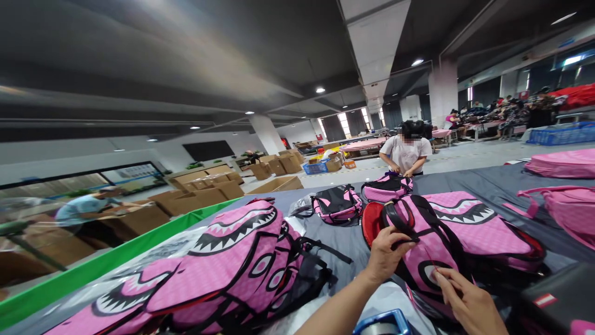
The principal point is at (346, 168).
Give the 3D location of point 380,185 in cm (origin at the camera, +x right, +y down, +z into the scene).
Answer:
(29.6, 19.4, 126.3)

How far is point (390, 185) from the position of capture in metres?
1.234

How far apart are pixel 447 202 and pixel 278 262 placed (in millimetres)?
936

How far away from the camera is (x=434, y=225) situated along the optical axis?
35.7 centimetres

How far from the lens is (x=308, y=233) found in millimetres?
989

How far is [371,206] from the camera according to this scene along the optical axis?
0.537 metres

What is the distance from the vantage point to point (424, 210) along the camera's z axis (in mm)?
415

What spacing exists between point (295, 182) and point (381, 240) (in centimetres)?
255.0

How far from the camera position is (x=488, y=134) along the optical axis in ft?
17.824

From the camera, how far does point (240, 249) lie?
52.1 centimetres

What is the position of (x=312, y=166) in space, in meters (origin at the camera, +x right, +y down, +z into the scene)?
(-1.137, -0.078, 4.975)

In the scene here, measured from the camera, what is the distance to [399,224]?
1.208ft

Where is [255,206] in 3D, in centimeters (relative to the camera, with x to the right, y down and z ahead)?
(-45.7, 25.5, 73.7)

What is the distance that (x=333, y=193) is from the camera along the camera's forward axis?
4.232 ft
